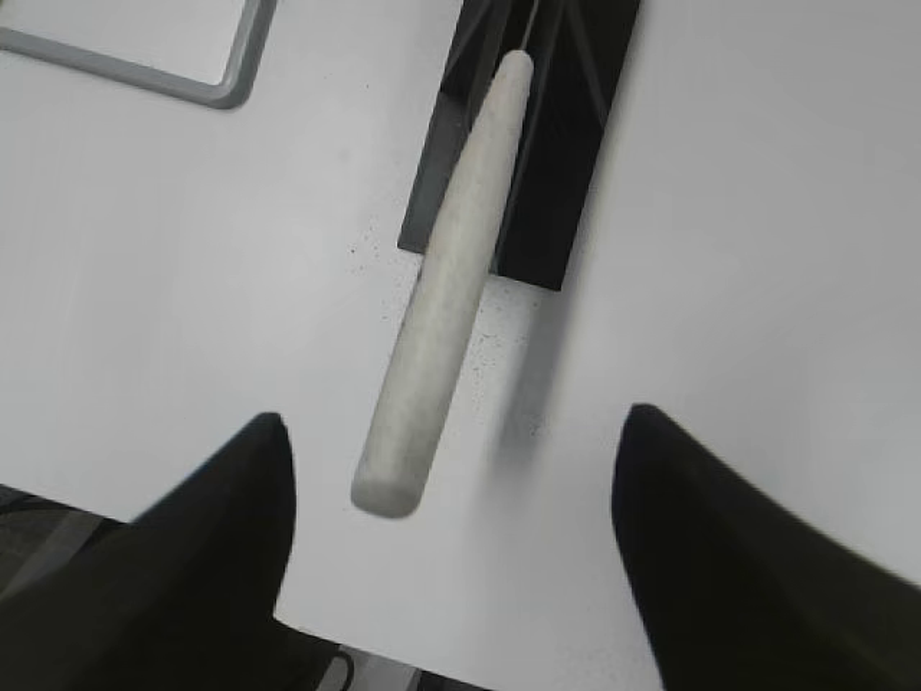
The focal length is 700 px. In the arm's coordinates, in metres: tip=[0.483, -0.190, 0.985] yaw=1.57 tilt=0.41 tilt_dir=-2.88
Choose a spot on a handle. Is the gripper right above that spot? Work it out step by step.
Handle: pixel (407, 423)
Going straight down, the gripper lands at: (497, 361)
Offset right in the picture ≈ -0.016 m
Offset up in the picture ≈ -0.001 m
Picture right, in the arm's axes = (cos(yaw), sin(yaw)) = (cos(1.57), sin(1.57)) = (0.001, 1.000)
Picture up, in the arm's axes = (-sin(yaw), cos(yaw)) = (-1.000, 0.001)
Move = offset right * picture right + offset up * picture up = -0.016 * (0.001, 1.000) + (-0.001) * (-1.000, 0.001) = (0.001, -0.016) m
New position = tip + move = (0.483, -0.190) + (0.001, -0.016) = (0.484, -0.206) m
Length of the move = sqrt(0.001^2 + (-0.016)^2) = 0.016 m
Lined up (within 0.02 m)? 0.016 < 0.02, so yes
